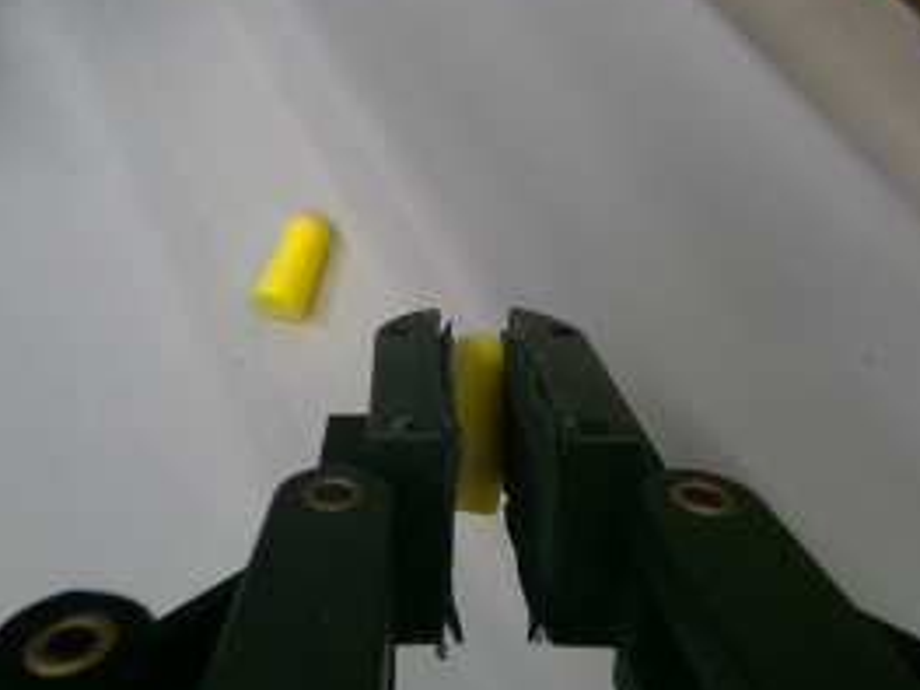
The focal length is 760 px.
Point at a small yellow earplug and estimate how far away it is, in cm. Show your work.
Location: (292, 264)
Edge pixels: (271, 317), (320, 220)
Apparent size = √((320 − 271)² + (317 − 220)²) = 109 px
True size ≈ 2.5 cm
Depth = focal length × true size / apparent size = 760 × 2.5 / 109 = 17.4 cm
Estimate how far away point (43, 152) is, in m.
0.207
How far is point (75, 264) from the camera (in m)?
0.191
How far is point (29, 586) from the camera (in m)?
0.161
